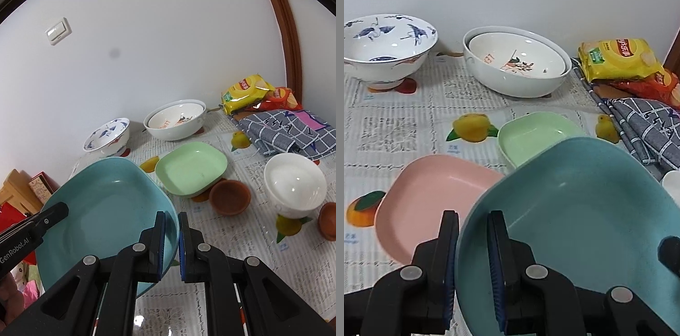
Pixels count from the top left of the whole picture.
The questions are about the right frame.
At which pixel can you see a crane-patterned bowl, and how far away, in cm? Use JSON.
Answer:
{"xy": [382, 51], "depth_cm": 43.2}

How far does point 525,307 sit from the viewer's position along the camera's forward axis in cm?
7.3

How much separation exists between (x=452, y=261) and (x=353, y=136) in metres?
0.32

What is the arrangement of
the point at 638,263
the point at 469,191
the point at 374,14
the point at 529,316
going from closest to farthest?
the point at 529,316 → the point at 638,263 → the point at 469,191 → the point at 374,14

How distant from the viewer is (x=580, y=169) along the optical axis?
167 mm

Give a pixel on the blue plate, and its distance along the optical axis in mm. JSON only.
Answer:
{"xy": [584, 232], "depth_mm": 158}

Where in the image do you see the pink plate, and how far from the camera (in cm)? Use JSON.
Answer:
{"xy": [426, 201], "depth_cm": 29.5}

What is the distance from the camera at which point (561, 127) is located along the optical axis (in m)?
0.42

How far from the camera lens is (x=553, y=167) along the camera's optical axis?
15.8cm

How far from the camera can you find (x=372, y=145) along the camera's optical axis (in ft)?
1.07

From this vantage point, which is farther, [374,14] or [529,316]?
[374,14]

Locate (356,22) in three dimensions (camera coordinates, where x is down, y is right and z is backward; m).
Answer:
(-0.255, -0.267, -0.382)

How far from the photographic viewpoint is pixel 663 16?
0.59 meters

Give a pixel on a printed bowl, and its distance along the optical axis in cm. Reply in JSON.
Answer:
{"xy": [516, 58], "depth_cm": 52.8}

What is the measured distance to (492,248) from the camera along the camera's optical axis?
0.10m

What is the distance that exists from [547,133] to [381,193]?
0.830 feet

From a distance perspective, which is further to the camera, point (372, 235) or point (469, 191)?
point (469, 191)

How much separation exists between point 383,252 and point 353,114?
0.22 m

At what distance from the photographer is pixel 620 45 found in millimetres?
531

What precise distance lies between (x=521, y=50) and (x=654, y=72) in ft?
0.94

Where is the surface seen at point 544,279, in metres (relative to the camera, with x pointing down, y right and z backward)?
(0.033, 0.010, -0.079)

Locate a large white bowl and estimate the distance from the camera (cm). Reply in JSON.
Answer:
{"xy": [516, 81], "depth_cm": 40.4}
